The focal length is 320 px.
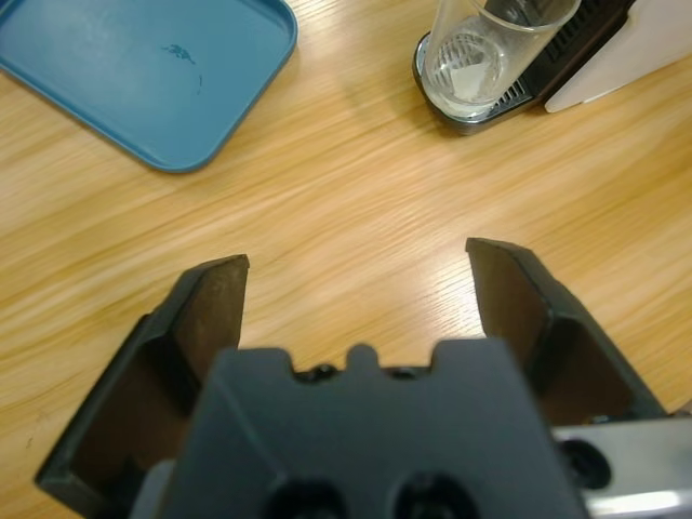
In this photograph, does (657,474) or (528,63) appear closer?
(657,474)

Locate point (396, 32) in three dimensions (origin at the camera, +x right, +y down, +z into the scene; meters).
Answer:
(0.036, -0.210, 0.271)

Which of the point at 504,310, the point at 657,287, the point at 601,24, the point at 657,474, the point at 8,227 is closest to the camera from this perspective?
the point at 657,474

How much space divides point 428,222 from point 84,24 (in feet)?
1.07

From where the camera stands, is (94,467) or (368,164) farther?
(368,164)

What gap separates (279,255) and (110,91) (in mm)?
186

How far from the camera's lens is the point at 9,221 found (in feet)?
0.77

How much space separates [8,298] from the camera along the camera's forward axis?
230 mm

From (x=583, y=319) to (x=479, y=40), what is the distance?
18.3 cm

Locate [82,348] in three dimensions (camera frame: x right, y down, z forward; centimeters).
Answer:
(-19.7, 5.0, 23.2)

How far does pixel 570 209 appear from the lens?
0.27m

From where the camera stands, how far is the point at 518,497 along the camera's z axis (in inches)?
1.50

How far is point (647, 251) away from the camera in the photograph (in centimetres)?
26.9

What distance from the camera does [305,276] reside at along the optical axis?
24.8 centimetres

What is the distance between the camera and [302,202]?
9.96 inches

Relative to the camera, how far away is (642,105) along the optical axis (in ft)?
0.93

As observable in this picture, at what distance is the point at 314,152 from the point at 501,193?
15.7 centimetres
